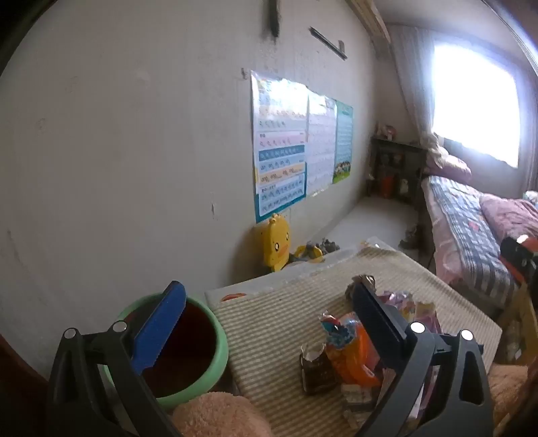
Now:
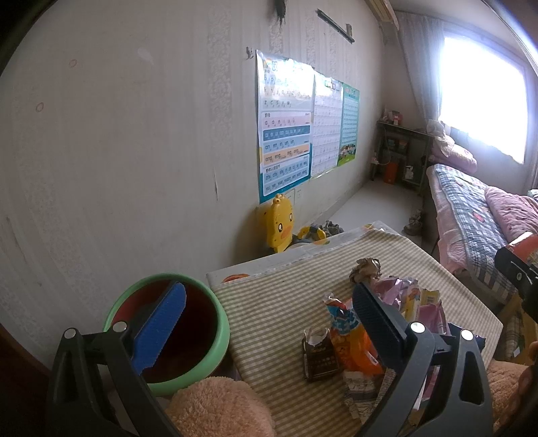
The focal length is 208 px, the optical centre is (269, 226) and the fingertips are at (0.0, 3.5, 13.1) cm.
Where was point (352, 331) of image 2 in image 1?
[347, 345]
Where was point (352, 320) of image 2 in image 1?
[347, 335]
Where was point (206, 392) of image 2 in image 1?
[207, 406]
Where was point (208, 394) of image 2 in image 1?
[209, 407]
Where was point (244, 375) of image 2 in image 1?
[244, 391]
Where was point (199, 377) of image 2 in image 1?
[200, 392]
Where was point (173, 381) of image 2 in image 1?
[175, 396]
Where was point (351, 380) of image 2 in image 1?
[348, 393]
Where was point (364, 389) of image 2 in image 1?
[362, 401]
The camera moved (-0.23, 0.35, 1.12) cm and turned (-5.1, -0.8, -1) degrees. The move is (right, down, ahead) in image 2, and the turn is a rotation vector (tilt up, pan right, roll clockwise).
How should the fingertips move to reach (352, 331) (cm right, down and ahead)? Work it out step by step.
Match in image 1: (347, 345)
Lens distortion: too large to triangulate
Estimated depth ≈ 21.0 cm
Right of the camera ≈ 9.9 cm
Down from the camera ≈ 12.4 cm
From the fingertips = (right, down, depth) - fingertips = (9.9, 12.4, 21.0) - (0.0, 3.5, 13.1) = (9.9, 8.9, 7.9) cm
Between the fingers? no
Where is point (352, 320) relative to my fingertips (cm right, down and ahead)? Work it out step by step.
Match in image 1: (347, 335)
Lens distortion: too large to triangulate
Estimated depth ≈ 20.9 cm
Right of the camera ≈ 9.7 cm
Down from the camera ≈ 10.9 cm
From the fingertips = (right, down, depth) - fingertips = (9.7, 10.9, 20.9) - (0.0, 3.5, 13.1) = (9.7, 7.4, 7.8) cm
Between the fingers? no
